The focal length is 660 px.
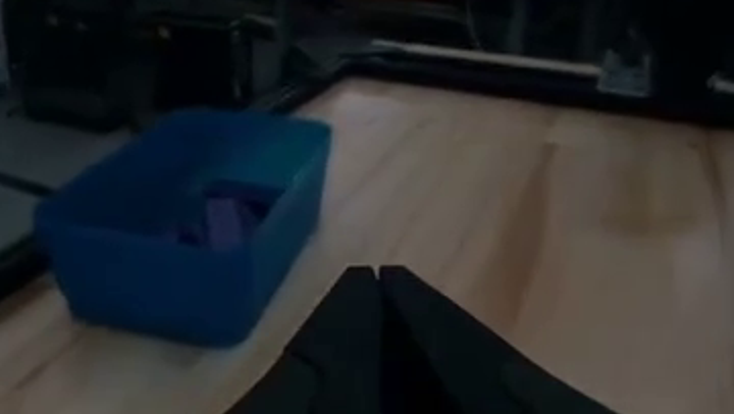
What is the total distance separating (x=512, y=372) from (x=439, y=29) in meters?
4.15

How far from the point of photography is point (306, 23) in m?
4.31

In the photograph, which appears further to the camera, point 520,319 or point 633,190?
point 633,190

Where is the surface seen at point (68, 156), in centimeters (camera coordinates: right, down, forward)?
(-121.9, -20.6, 259.9)

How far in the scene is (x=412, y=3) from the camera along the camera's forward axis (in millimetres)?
4100

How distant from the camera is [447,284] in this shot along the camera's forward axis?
1.349 feet

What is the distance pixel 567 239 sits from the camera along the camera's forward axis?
1.530 ft

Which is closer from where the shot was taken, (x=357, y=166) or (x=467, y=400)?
(x=467, y=400)

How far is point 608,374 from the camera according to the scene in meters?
0.35

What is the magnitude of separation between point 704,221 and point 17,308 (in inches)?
18.44

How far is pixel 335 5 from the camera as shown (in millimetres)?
4359

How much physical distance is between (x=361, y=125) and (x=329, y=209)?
0.18 metres

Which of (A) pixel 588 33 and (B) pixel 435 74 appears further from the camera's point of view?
(A) pixel 588 33

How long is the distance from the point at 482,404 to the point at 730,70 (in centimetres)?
73.0

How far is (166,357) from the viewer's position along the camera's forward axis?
13.35 inches

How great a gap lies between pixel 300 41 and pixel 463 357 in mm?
4192

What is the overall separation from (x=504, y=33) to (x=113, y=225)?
2896 mm

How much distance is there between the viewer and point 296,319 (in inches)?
14.75

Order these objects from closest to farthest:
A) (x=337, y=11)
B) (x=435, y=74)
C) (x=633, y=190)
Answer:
(x=633, y=190) < (x=435, y=74) < (x=337, y=11)

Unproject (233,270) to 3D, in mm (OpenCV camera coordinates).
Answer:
(-66, 31, 324)

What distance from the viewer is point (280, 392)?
0.06 m

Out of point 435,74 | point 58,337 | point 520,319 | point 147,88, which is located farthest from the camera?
point 147,88

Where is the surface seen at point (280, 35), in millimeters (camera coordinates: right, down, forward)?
(-496, -974, 3697)
